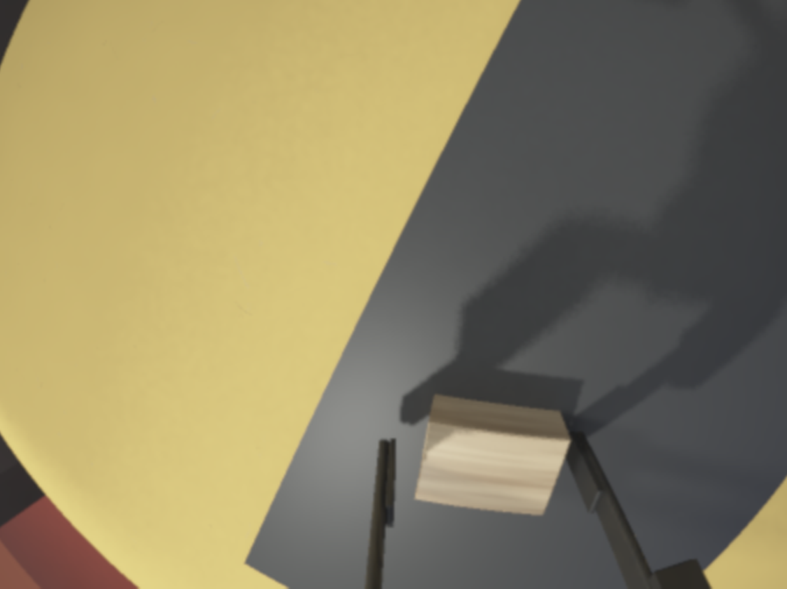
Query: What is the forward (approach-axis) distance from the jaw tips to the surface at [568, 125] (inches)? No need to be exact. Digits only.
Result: 1
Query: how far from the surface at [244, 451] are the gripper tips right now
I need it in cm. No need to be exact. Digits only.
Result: 11
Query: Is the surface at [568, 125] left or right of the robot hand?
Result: right
